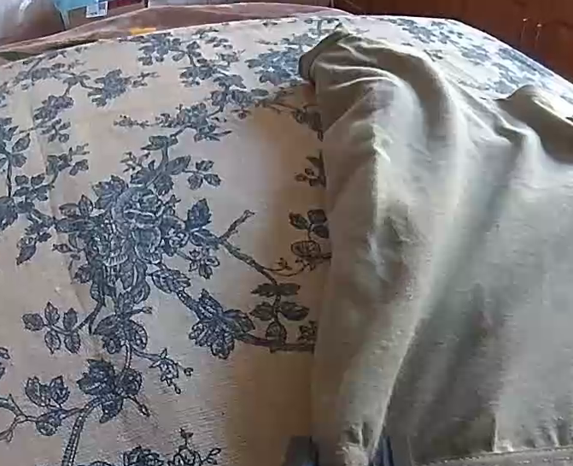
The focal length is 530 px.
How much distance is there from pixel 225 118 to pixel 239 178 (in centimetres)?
5.8

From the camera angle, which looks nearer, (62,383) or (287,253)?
(62,383)

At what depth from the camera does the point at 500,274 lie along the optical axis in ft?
0.551

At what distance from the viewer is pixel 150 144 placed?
0.246 meters

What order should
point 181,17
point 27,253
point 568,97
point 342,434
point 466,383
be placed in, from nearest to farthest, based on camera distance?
1. point 342,434
2. point 466,383
3. point 27,253
4. point 568,97
5. point 181,17

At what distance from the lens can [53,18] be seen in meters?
1.712

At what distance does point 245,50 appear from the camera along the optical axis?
35.5 cm

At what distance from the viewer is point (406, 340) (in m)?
0.137

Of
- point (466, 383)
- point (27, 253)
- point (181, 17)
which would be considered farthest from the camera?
point (181, 17)

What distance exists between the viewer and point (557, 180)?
0.726 feet

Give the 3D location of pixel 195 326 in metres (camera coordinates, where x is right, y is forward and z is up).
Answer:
(-0.029, 0.160, -0.028)

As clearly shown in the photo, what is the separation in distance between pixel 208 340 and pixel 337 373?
4.6 centimetres

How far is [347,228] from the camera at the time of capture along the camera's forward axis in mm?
170

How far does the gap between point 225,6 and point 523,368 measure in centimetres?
140.0

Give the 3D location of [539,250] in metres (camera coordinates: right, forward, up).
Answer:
(0.094, 0.181, -0.004)

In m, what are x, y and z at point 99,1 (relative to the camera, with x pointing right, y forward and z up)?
(-0.666, 1.656, 0.833)

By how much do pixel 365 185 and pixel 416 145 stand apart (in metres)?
0.045

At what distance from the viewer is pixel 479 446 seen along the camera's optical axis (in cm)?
12.0

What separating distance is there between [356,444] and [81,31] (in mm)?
1317

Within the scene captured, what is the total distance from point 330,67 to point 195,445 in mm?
215

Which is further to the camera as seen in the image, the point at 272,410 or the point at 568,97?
the point at 568,97

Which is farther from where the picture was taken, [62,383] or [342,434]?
[62,383]

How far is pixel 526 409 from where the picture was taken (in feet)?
0.421
